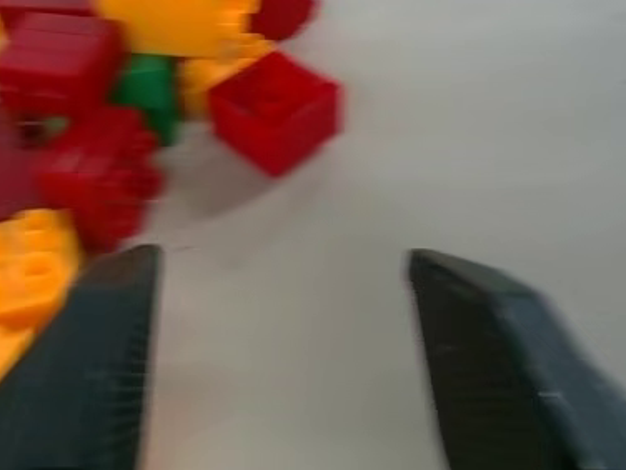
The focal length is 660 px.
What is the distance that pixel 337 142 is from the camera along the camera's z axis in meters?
0.203

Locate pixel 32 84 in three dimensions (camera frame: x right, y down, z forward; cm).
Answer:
(-7.7, -4.1, 17.1)

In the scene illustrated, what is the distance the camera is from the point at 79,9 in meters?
0.192

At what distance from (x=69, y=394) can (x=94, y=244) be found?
116 millimetres

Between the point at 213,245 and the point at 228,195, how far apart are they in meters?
0.019

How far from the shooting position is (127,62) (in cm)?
18.9

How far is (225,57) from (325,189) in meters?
0.051

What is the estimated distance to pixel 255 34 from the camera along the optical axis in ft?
0.749

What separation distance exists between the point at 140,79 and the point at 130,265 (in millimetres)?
114

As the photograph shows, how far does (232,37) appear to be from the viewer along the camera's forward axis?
0.188 meters

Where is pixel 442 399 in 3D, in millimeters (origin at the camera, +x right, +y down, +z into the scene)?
(17, 22, 90)

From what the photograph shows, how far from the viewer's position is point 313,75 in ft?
0.630

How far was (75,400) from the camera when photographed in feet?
0.203

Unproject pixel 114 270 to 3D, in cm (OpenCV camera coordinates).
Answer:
(-2.6, 0.5, 8.3)

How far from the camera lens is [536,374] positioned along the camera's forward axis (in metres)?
0.069

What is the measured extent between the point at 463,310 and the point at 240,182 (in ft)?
0.389

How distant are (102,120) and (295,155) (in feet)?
0.181

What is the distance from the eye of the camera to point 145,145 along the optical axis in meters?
0.180
